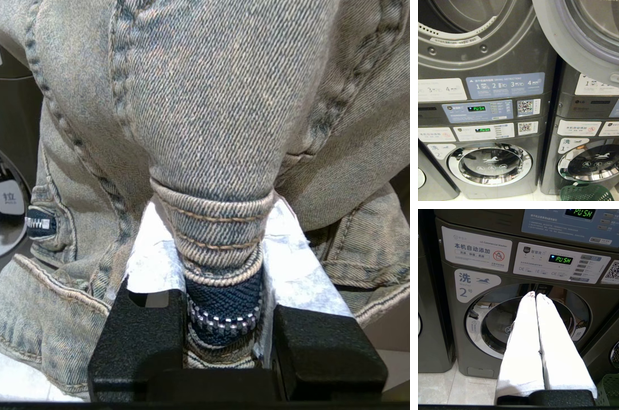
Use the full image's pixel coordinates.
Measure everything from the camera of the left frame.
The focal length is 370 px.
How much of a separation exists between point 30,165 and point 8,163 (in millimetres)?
41

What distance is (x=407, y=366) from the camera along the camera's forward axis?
128.1 centimetres

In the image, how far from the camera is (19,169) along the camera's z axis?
0.688 metres

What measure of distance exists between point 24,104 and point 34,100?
0.055 ft

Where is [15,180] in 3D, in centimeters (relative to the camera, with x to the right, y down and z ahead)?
(-37.8, -4.8, 71.0)

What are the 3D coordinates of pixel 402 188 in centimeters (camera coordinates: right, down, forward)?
(37.8, -3.1, 73.3)

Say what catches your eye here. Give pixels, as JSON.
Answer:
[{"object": "faded jeans", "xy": [215, 102]}]

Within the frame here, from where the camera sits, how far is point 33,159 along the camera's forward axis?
672 mm

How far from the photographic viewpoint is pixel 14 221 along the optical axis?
0.793 m

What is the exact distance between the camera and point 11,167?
0.682 meters

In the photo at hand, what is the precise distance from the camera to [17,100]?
0.574 meters

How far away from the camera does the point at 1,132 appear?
618mm

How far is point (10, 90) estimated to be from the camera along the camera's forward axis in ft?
1.830
